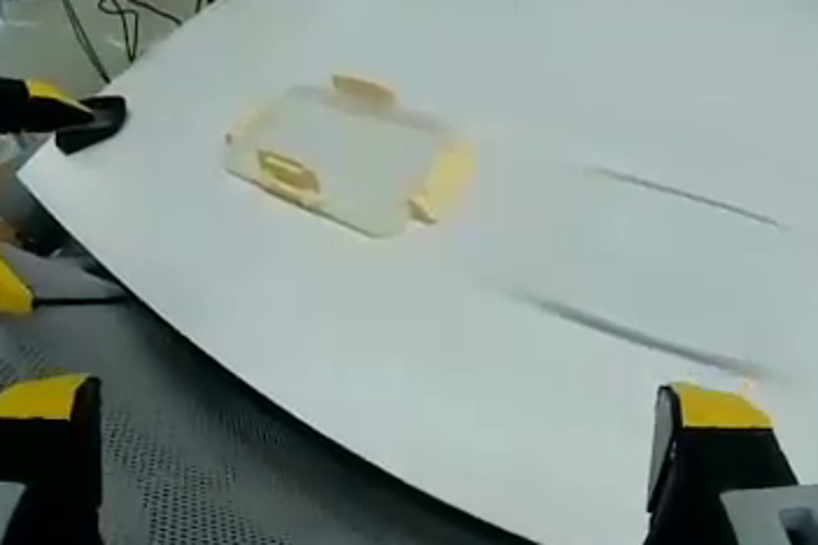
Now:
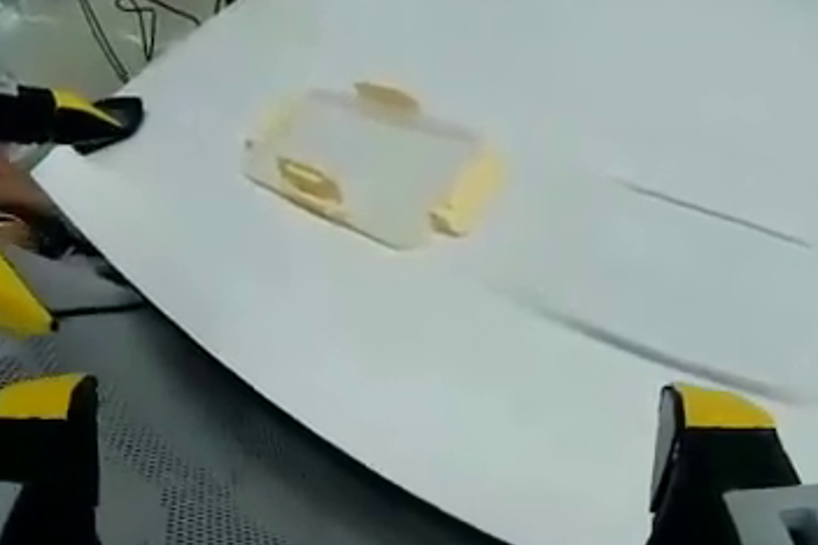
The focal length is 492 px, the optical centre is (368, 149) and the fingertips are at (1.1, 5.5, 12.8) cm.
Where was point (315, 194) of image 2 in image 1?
[294, 185]
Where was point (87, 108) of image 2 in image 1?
[62, 98]
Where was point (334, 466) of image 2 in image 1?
[323, 455]
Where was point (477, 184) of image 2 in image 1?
[451, 172]
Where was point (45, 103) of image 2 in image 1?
[18, 93]
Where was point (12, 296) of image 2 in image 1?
out of view
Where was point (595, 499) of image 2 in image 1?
[583, 479]
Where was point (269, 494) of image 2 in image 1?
[260, 485]
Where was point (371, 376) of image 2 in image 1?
[354, 363]
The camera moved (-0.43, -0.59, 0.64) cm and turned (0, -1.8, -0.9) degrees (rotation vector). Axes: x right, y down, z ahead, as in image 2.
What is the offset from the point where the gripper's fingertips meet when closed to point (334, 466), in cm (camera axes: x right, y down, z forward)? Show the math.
Same point in image 1: (323, 455)
Lens distortion: too large to triangulate
Estimated depth ≈ 21.7 cm
Right of the camera ≈ -1.8 cm
Down from the camera ≈ 16.5 cm
Offset = (right, down, depth) - fingertips = (-1.8, 16.5, 21.7) - (1.1, 5.5, 12.8) = (-2.9, 11.0, 8.9) cm
Would closing now pinch that exact spot? no
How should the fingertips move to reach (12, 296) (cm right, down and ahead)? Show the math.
Same point in image 1: out of view, so can't triangulate
Estimated depth ≈ 13.7 cm
Right of the camera ≈ -12.8 cm
Down from the camera ≈ 5.3 cm
Offset = (right, down, depth) - fingertips = (-12.8, 5.3, 13.7) - (1.1, 5.5, 12.8) = (-13.9, -0.2, 0.9) cm
Would closing now pinch that exact spot? no
